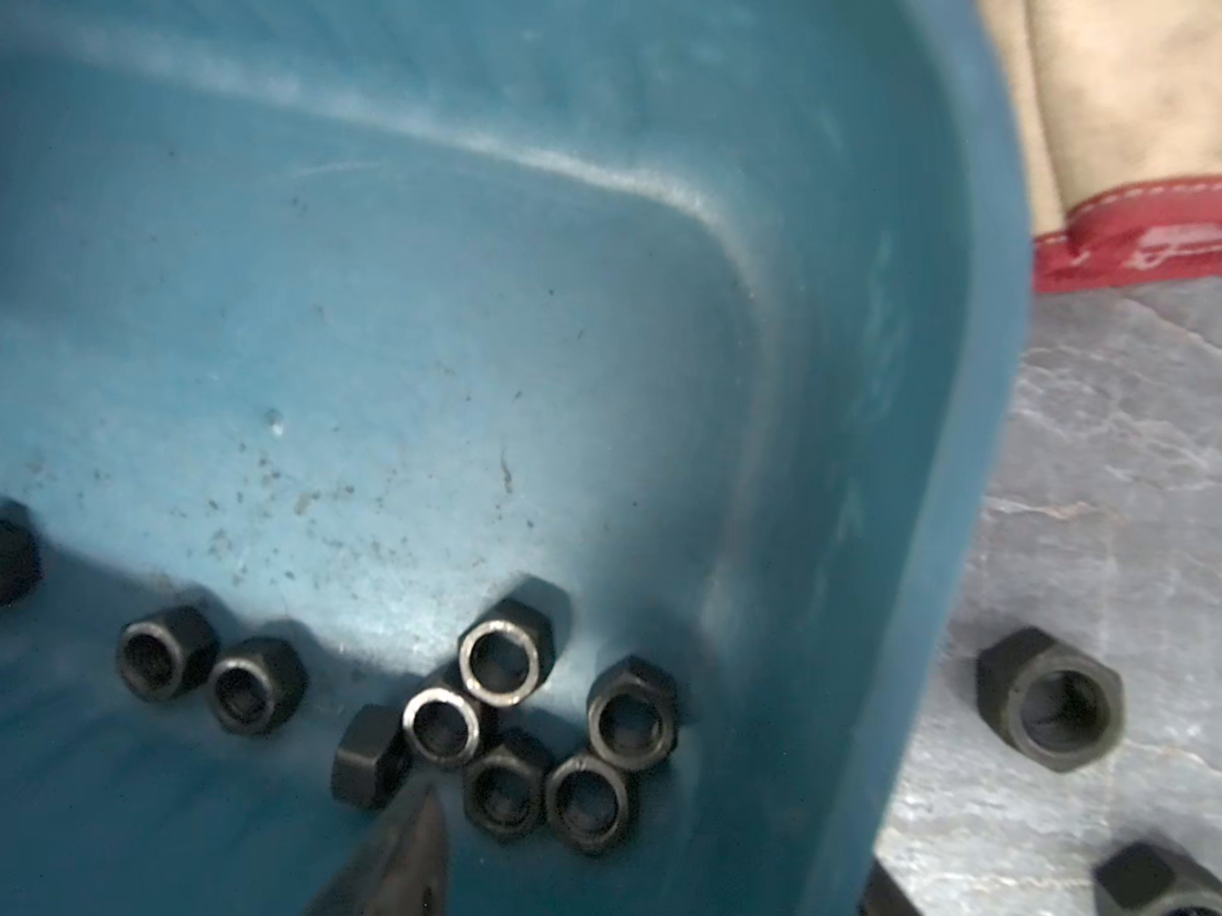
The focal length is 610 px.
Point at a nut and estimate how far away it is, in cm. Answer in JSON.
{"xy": [1046, 691], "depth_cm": 11.9}
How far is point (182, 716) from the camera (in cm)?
13.6
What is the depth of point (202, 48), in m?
0.128
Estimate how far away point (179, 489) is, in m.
0.138
